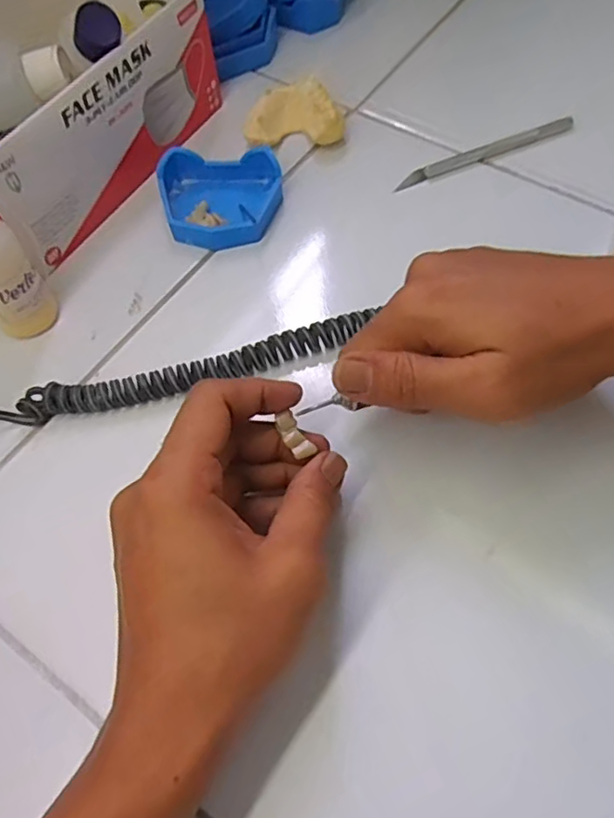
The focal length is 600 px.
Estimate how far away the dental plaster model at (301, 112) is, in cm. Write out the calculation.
Edge pixels: (244, 125), (345, 125)
True size ≈ 7.2 cm
Size in pixels = 345 - 244 = 101 px
Distance = focal length · true size / size in pixels = 600 · 7.2 / 101 = 42.8 cm
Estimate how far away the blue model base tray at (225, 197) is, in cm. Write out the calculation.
Edge pixels: (159, 196), (282, 196)
True size ≈ 8.0 cm
Size in pixels = 282 - 159 = 123 px
Distance = focal length · true size / size in pixels = 600 · 8.0 / 123 = 39.0 cm
